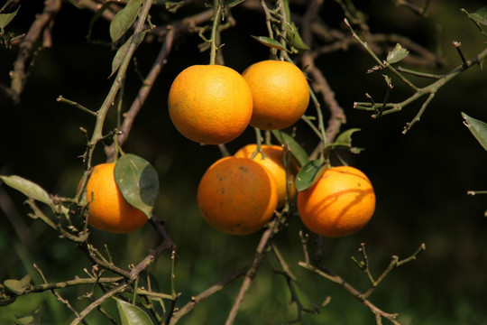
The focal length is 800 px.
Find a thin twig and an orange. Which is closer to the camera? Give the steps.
Thin twig: pixel (142, 93), depth ≈ 83.6 cm
Orange: pixel (210, 104), depth ≈ 67.2 cm
Depths: 67.2 < 83.6
Closer: orange
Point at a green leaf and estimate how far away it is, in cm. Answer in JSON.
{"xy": [137, 181], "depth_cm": 72.5}
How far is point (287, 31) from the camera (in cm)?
78.2
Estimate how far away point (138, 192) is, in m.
0.720
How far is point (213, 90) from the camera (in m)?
0.672
